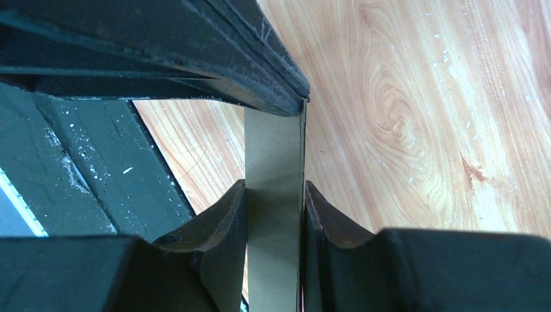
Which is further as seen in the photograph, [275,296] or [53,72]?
[275,296]

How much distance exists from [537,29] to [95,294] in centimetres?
25.7

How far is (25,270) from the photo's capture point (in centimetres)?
3.2

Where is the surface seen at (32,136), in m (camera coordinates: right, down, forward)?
(-0.180, -0.013, 0.207)

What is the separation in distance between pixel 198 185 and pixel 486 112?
0.213 metres

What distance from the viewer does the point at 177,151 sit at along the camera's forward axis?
209 millimetres

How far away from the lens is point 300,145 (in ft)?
0.363

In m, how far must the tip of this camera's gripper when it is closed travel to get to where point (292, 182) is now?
0.037

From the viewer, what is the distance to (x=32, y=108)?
20.3cm

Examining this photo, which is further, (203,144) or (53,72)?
(203,144)

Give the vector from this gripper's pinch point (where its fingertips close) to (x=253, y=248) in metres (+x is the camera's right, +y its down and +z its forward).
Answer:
(-0.003, 0.024, -0.025)

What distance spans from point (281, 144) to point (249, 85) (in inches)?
1.81

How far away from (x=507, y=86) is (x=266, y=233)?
0.191 m

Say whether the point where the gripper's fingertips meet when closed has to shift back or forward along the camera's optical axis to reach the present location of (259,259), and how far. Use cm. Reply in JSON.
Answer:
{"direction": "back", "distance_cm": 2.5}

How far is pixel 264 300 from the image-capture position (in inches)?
5.04

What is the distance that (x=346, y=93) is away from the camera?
0.633 feet

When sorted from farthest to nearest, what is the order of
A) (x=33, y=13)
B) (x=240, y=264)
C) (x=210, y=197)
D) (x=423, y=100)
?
1. (x=210, y=197)
2. (x=423, y=100)
3. (x=240, y=264)
4. (x=33, y=13)

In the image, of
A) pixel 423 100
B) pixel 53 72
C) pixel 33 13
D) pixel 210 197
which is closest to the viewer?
pixel 33 13

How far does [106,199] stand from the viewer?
21.8 centimetres

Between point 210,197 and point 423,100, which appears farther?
point 210,197

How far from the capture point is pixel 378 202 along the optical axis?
21.0 centimetres

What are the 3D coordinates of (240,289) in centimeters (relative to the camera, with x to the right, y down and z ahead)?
(-1.2, 5.0, 10.3)

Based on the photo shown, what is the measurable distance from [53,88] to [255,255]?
96 mm

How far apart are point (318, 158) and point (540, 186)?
0.532 ft

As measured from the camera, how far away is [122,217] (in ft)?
0.726

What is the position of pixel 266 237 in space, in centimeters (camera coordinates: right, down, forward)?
(-0.3, 3.6, 12.2)

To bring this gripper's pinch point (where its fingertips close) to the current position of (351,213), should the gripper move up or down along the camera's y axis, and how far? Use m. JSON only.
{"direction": "down", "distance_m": 0.027}
